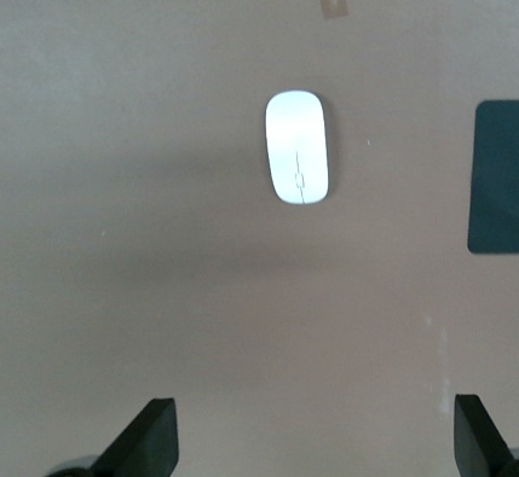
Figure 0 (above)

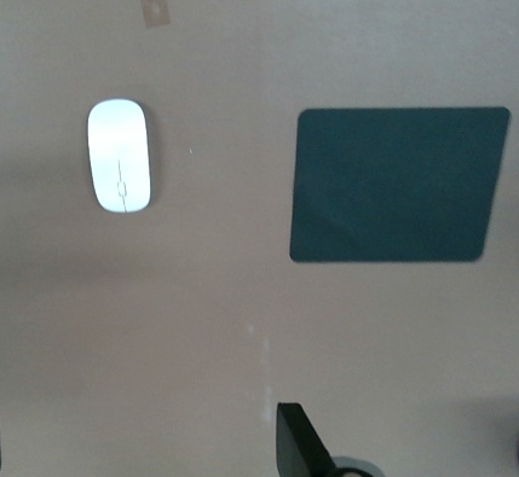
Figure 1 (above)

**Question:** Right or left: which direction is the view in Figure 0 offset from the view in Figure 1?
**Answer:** left

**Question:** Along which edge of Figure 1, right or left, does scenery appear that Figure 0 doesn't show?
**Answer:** right

